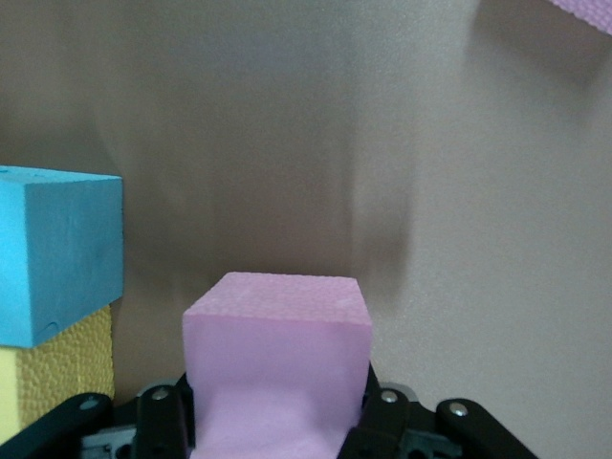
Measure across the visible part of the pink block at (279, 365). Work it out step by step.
Real size ≈ 5.5 cm
Edges: (186, 365), (367, 365)
Size in the image = 367 − 186 = 181 px
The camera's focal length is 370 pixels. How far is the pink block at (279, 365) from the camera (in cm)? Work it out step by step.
Depth = focal length × real size / size in the image = 370 × 5.5 / 181 = 11.2 cm
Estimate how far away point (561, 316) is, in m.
0.175
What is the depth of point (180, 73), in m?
0.168
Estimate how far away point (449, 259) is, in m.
0.174
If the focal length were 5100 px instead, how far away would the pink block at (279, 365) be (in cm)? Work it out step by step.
Depth = focal length × real size / size in the image = 5100 × 5.5 / 181 = 155.0 cm
